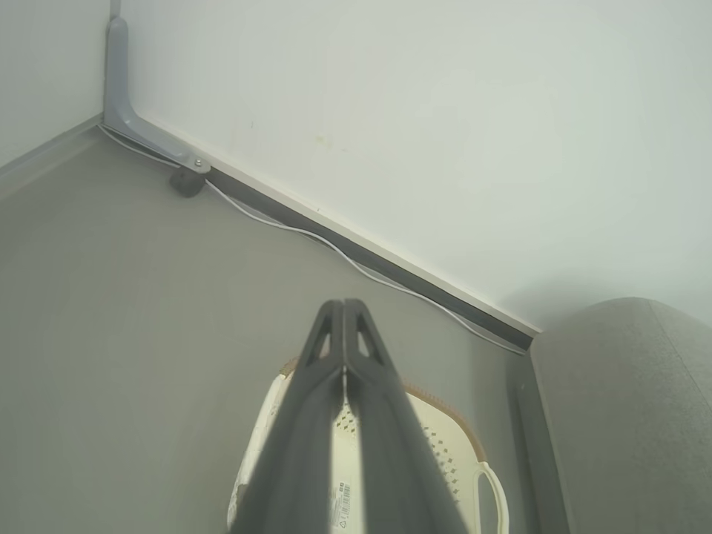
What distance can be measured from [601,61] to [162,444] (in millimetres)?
803

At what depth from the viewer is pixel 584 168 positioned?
24.76 inches

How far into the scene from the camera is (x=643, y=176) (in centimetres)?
61.7

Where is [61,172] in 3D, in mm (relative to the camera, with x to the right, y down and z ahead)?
(-528, -171, 632)

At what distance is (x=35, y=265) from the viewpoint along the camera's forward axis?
508 millimetres

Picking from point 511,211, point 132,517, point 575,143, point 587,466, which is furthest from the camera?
point 511,211

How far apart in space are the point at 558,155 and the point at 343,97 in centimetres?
38.3

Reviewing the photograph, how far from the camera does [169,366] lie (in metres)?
0.505

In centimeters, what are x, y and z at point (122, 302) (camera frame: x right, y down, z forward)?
(-35.1, 5.3, 53.3)

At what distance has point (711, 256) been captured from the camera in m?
0.682

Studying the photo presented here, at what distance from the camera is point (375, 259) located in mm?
837

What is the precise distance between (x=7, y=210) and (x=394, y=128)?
0.645 metres

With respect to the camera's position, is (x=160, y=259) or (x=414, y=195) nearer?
(x=160, y=259)

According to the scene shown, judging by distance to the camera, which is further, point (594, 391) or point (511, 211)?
point (511, 211)

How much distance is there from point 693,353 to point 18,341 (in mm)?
930

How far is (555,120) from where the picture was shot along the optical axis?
1.934 ft

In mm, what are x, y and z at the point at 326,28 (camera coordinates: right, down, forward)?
(-44, -371, 568)

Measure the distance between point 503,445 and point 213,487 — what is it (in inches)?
21.24

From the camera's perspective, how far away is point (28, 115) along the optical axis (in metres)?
0.510

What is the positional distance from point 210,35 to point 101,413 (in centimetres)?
60.0

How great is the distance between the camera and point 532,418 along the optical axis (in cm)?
66.3

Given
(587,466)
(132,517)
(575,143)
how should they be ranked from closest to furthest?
(132,517) < (587,466) < (575,143)

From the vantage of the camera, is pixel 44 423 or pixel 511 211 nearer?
pixel 44 423
